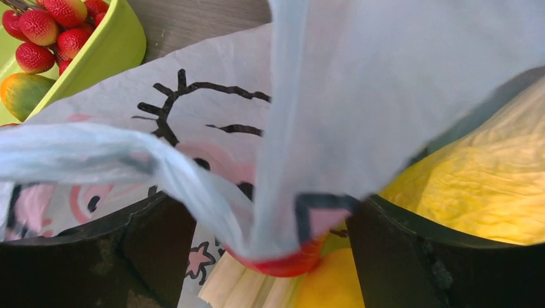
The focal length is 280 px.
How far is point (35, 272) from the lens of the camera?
5.2cm

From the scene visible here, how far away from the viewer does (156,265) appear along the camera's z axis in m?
0.099

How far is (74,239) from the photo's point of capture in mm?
68

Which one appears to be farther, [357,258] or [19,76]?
[19,76]

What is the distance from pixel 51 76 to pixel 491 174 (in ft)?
1.539

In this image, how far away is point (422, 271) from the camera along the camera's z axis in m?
0.072

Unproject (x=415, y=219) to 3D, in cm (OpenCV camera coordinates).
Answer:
(4.7, 2.1, 9.1)

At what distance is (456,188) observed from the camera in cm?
14.9

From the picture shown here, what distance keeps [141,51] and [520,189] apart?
1.270ft

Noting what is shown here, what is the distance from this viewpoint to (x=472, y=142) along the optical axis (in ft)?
0.569

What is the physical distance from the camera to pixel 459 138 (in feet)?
0.634

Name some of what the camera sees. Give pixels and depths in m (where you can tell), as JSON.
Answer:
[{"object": "yellow fruit", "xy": [328, 285], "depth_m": 0.152}, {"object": "yellow leafy vegetable", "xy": [475, 187], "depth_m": 0.148}, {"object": "red fruit", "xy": [283, 264]}]

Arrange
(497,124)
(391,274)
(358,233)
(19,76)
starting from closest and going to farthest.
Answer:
(391,274) < (358,233) < (497,124) < (19,76)

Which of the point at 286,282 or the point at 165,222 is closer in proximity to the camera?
the point at 165,222

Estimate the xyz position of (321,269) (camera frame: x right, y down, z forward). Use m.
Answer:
(0.027, 0.066, 0.160)

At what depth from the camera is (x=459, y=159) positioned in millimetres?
162

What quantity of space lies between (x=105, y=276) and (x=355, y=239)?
0.338ft

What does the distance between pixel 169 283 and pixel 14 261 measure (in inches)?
2.84
